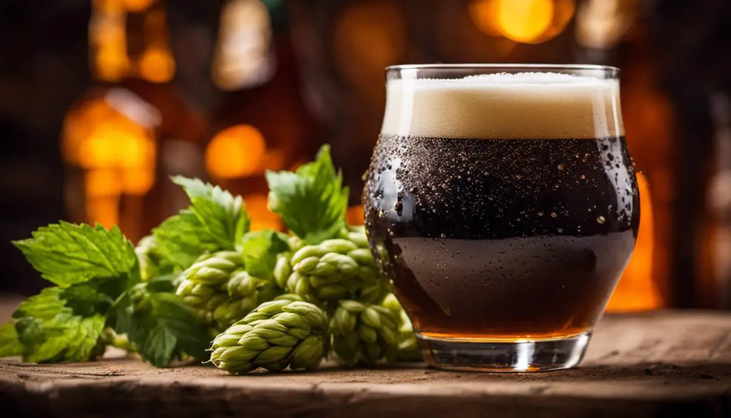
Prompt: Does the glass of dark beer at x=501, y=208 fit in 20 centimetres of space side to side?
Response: Yes.

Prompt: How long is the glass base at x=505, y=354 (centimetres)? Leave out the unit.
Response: 5.8

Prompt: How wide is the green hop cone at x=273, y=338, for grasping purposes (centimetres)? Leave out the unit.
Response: 2.5

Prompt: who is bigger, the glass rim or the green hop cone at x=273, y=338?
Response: glass rim

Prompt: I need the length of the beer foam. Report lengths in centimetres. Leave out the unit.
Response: 8.2

